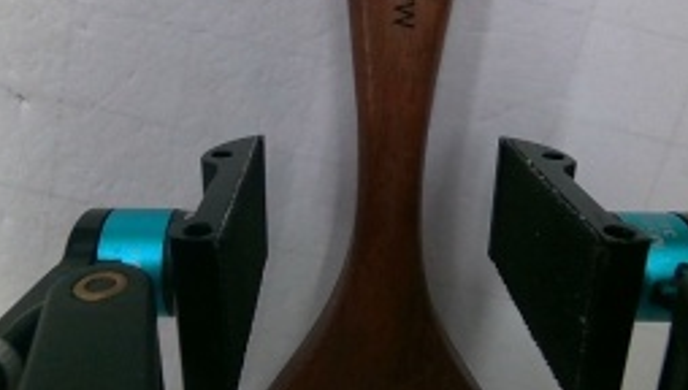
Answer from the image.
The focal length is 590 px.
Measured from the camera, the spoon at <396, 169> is 99 mm away.
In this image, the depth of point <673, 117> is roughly 116 mm.
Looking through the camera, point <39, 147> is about 115 mm away.
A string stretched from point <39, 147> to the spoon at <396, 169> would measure 72 mm.
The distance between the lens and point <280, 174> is 118 mm.
